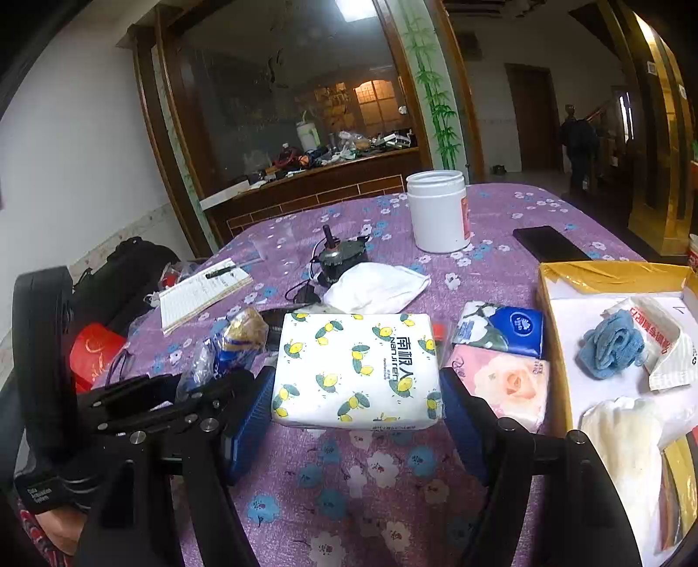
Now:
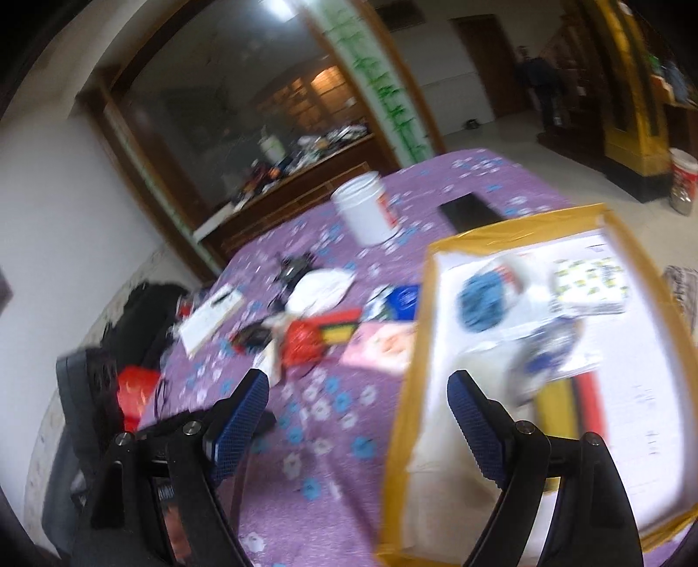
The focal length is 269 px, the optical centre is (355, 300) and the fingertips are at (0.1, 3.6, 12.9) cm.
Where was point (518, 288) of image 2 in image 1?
[652, 335]
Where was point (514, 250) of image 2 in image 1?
[622, 294]
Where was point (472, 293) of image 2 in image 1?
[609, 335]
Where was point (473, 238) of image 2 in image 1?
[585, 270]
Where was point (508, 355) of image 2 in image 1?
[662, 418]
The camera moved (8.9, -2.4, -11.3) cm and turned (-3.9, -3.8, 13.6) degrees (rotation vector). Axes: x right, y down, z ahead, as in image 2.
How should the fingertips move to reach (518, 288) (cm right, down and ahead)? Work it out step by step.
Same point in image 1: (652, 335)
Lens distortion: too large to triangulate
Depth ≈ 20.2 cm
Right of the camera ≈ 14.1 cm
Down from the camera ≈ -1.0 cm
Offset = (right, down, depth) - fingertips = (14.1, -1.0, 20.2) - (0.1, 3.6, 12.9) = (14.0, -4.6, 7.3) cm
Between the fingers? no
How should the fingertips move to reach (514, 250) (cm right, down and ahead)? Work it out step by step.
Same point in image 1: (622, 294)
Lens distortion: too large to triangulate
Depth ≈ 27.6 cm
Right of the camera ≈ 18.8 cm
Down from the camera ≈ -6.0 cm
Offset = (right, down, depth) - fingertips = (18.8, -6.0, 27.6) - (0.1, 3.6, 12.9) = (18.7, -9.6, 14.7) cm
Between the fingers? no
